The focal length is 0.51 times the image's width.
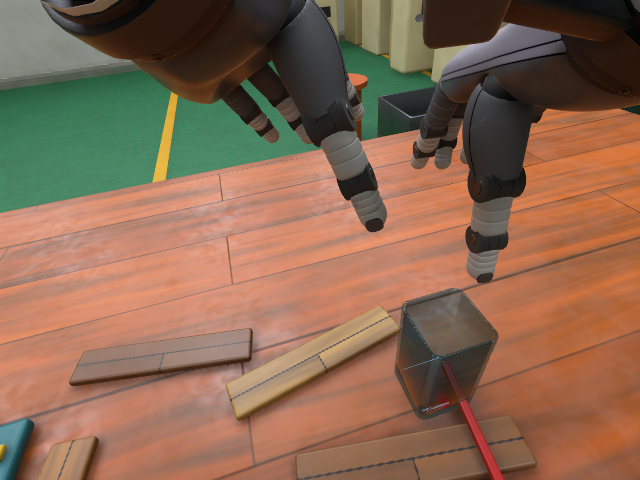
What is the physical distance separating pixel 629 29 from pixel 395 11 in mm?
5127

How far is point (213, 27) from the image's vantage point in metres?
0.105

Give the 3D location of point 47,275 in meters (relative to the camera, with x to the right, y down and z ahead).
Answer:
(-0.506, 0.066, 0.626)

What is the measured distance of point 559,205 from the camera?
2.192ft

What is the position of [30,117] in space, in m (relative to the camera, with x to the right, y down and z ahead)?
(-3.746, -1.585, 4.363)

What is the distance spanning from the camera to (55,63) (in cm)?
574.9

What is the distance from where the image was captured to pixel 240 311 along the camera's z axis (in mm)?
523

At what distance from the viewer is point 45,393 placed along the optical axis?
17.42 inches

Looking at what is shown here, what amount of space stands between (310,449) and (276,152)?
2792mm

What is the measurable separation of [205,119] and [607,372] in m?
4.027

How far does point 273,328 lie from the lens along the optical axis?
1.620ft

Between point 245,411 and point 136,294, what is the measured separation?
0.304 meters

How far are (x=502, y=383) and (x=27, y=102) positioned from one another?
6.799m

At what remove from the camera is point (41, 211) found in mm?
809

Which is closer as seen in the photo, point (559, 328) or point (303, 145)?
point (559, 328)

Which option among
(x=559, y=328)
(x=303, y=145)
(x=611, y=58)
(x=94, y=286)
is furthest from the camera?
(x=303, y=145)

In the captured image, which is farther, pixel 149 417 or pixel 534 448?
pixel 149 417

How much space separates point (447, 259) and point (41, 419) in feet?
2.012

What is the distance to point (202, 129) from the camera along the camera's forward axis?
3532 mm

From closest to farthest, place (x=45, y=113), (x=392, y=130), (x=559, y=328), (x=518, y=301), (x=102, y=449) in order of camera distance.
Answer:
(x=102, y=449) < (x=559, y=328) < (x=518, y=301) < (x=392, y=130) < (x=45, y=113)

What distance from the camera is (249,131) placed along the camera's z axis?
338.4cm

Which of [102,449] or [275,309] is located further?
[275,309]

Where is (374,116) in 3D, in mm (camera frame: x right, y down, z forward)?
(555, -1258, 3433)
